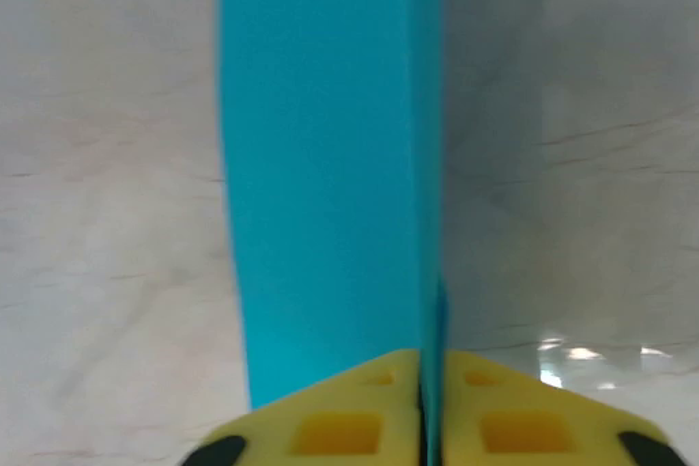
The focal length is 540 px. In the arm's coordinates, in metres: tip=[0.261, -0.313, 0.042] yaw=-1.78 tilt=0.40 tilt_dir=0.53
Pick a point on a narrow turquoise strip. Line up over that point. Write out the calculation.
Narrow turquoise strip: at (331, 74)
Going straight down, the gripper lands at: (461, 317)
Gap right in the picture ≈ -0.029 m
Gap up in the picture ≈ 0.053 m
Picture right, in the arm's axes = (cos(yaw), sin(yaw)) = (cos(-1.78), sin(-1.78)) = (-0.208, -0.978)
Picture up, in the arm's axes = (-sin(yaw), cos(yaw)) = (0.978, -0.208)
Move = gap right × picture right + gap up × picture up = -0.029 × (-0.208, -0.978) + 0.053 × (0.978, -0.208) = (0.058, 0.017) m
Target = tip + move = (0.261, -0.313) + (0.058, 0.017) = (0.319, -0.296) m
Length of the move = √(0.058² + 0.017²) = 0.060 m
Lined up before moving (within 0.02 m)? 0.060 ≥ 0.02, so no
